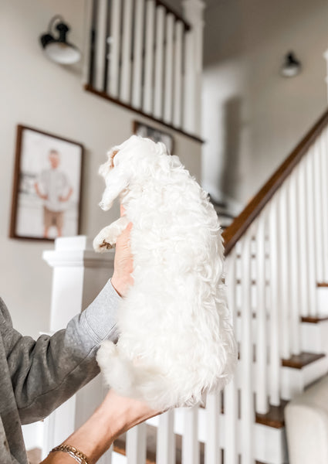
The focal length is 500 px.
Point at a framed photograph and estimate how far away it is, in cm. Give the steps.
Location: (45, 185)
Opposite edges: (45, 239), (46, 133)
Apparent size = √((46 - 45)² + (239 - 133)²) = 106 px
Actual size ≈ 52.8 cm
Depth = focal length × actual size / apparent size = 500 × 52.8 / 106 = 249.1 cm
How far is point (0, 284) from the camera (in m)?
2.198
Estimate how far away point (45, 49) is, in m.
2.482
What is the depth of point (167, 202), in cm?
78.6
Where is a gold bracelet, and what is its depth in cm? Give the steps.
Location: (72, 453)
Opposite edges: (55, 446), (88, 460)
Apparent size = √((88 - 55)² + (460 - 446)²) = 36 px
Actual size ≈ 5.1 cm
Depth = focal length × actual size / apparent size = 500 × 5.1 / 36 = 70.8 cm
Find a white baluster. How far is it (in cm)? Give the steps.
Location: (247, 355)
Opposite edges: (247, 232), (247, 462)
Apparent size = 462 - 232 = 230 px
Actual size ≈ 73.9 cm
Depth = focal length × actual size / apparent size = 500 × 73.9 / 230 = 160.7 cm
